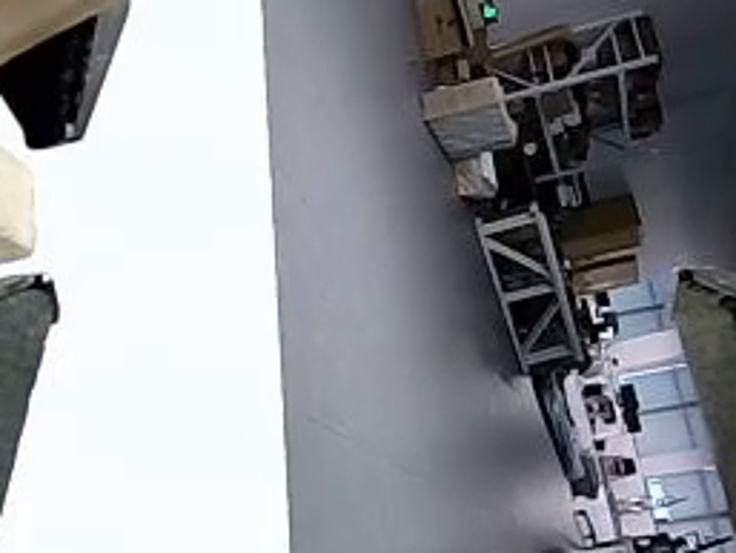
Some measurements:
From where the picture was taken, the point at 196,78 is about 50.3 cm away.
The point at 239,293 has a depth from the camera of 48.9 cm.
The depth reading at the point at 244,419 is 45.6 cm.
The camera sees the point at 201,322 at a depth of 43.7 cm.
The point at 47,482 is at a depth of 30.3 cm.
